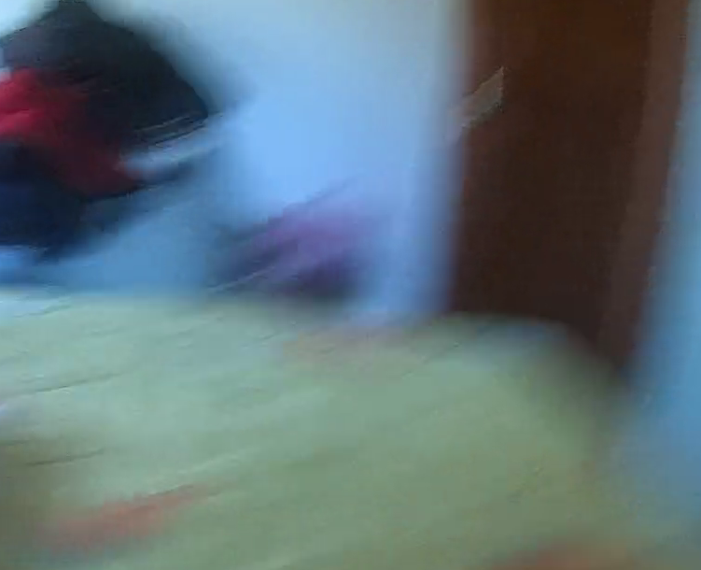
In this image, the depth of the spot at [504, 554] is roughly 407 millimeters.
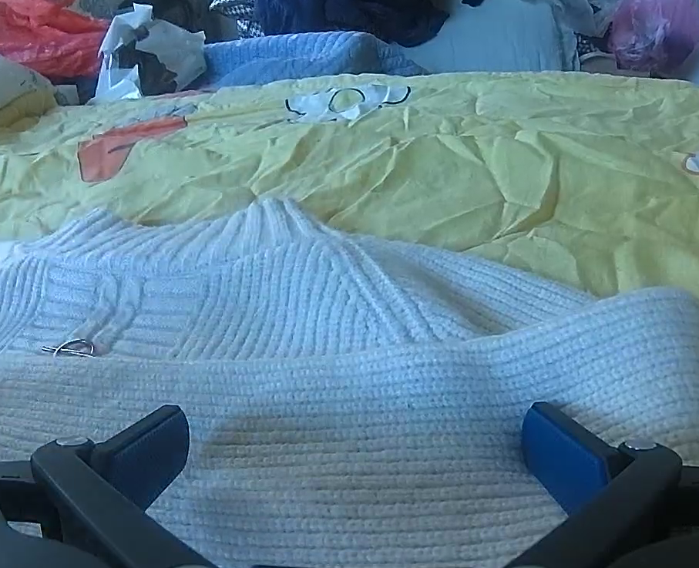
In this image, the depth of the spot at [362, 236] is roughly 263 millimeters.
